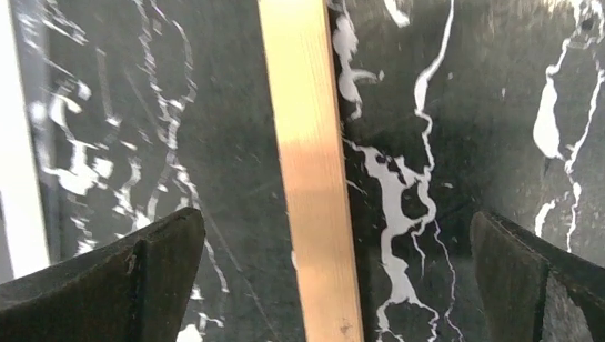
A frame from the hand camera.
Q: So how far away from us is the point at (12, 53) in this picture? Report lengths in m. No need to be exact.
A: 0.20 meters.
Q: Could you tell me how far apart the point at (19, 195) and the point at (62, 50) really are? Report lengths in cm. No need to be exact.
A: 6 centimeters.
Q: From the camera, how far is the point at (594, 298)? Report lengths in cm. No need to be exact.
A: 7 centimeters.
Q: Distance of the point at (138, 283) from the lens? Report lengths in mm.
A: 110 millimeters.
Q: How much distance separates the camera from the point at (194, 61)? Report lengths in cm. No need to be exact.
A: 18 centimeters.
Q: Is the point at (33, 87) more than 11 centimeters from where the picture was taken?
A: Yes.
